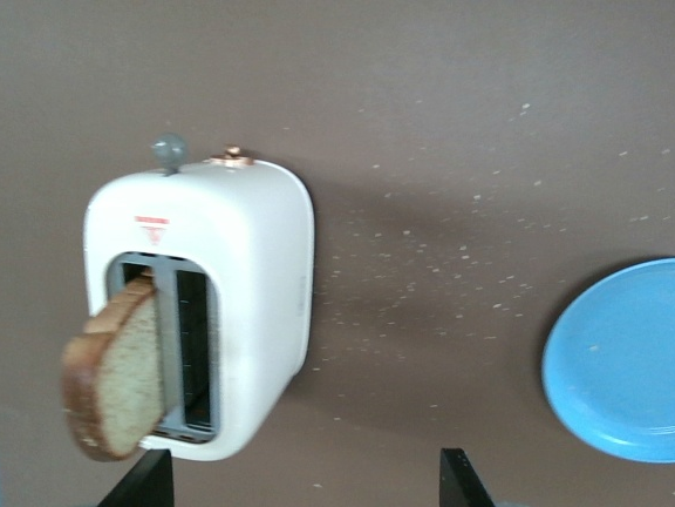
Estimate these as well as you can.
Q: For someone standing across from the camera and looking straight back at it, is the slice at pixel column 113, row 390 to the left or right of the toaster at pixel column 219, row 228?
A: Right
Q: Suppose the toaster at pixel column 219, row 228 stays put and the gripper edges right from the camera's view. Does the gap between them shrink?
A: No
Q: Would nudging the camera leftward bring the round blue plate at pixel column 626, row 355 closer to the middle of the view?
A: No
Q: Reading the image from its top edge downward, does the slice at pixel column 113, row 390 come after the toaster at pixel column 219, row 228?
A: Yes
